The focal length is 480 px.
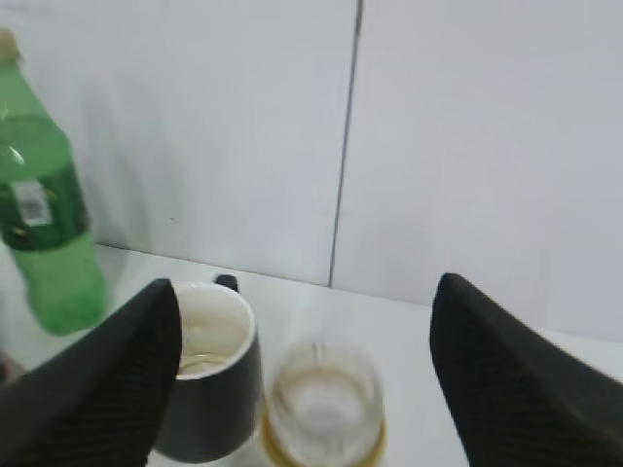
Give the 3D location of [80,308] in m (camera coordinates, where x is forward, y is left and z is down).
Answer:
(0.403, 0.195, 0.078)

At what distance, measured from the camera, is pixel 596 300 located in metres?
0.417

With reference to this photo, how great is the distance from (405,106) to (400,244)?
0.128m

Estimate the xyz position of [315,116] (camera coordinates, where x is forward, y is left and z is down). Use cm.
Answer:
(39.9, -0.2, -8.3)

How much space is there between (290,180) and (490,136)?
17.1 cm

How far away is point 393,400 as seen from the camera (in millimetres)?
364

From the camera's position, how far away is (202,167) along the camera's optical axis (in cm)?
45.2

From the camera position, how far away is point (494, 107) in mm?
359

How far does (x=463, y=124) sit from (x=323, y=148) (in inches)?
4.53

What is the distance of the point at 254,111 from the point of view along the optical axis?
41.1cm

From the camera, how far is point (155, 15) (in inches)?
15.46

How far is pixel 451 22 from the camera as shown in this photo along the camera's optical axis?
34.0cm

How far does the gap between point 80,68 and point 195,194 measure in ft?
0.489

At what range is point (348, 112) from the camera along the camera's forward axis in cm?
39.0

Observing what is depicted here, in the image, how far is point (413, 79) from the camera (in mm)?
362

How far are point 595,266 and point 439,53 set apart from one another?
0.717 ft

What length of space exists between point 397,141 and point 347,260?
0.130 meters

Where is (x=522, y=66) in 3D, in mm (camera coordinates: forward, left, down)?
(343, -148, -106)
